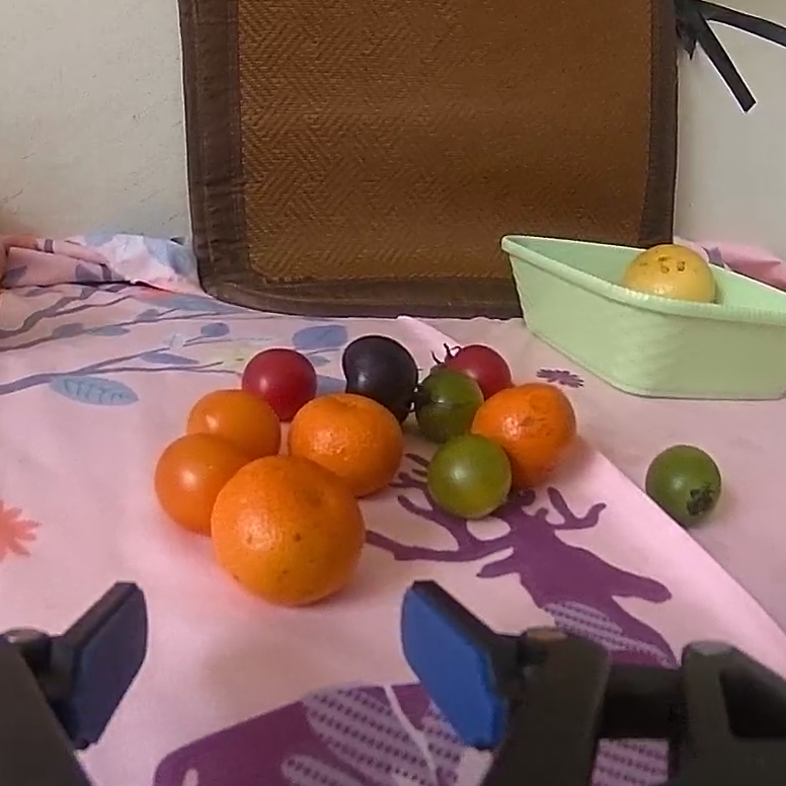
<question>Sliding the green fruit @ (682, 478) straight sideways in the image until it meets the orange @ (288, 529), which direction would it travel: right or left?</question>
<answer>left</answer>
<question>Numbering them 1 and 2 from the right in this photo, which gets number 1, the green fruit @ (682, 478) or the orange @ (288, 529)?</question>
<answer>the green fruit</answer>
